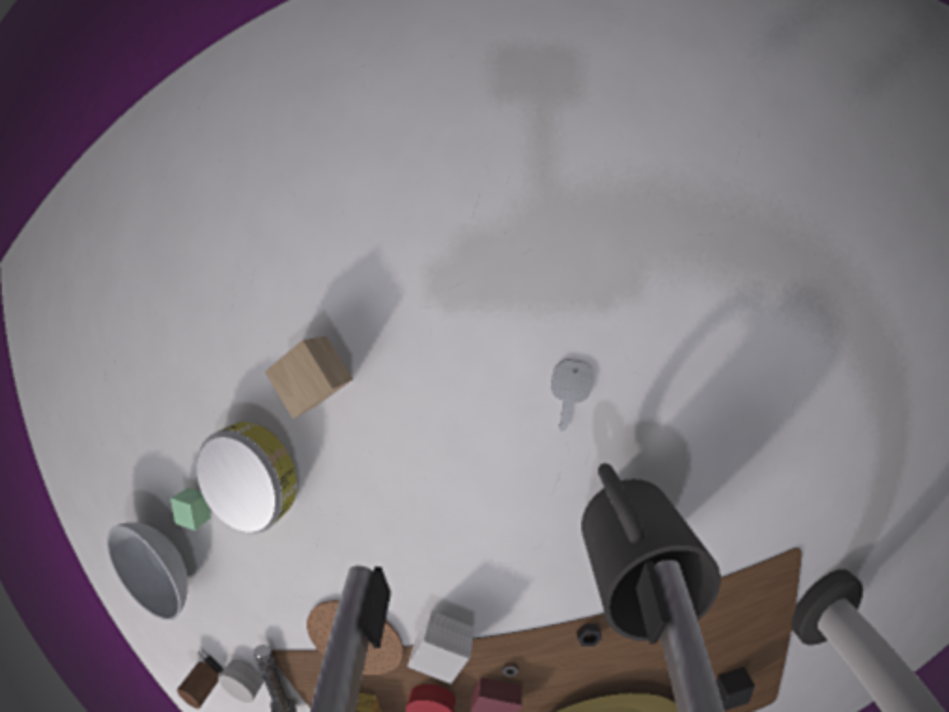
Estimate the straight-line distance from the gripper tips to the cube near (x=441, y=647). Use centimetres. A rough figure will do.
22 centimetres

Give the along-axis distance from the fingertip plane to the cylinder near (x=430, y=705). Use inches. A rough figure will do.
2 inches

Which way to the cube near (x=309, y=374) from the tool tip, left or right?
left

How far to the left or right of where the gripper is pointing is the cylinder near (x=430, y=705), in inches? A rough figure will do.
3 inches left

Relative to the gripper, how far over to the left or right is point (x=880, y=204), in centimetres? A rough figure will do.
33 centimetres right

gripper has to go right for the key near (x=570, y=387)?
yep

